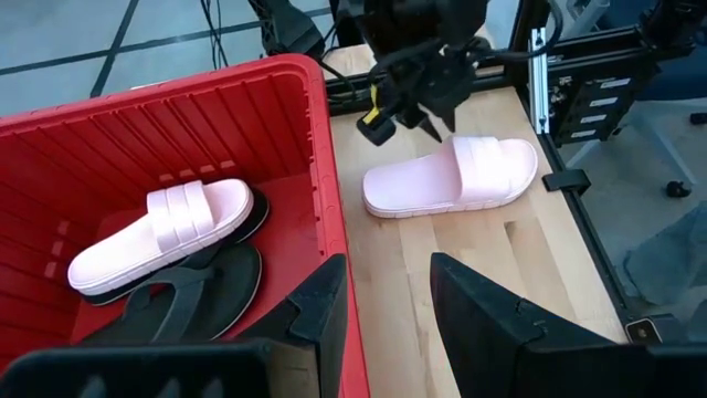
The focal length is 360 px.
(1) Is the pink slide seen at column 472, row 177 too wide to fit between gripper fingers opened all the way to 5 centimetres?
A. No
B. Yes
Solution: B
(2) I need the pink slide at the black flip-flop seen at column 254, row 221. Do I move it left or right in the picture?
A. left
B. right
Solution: A
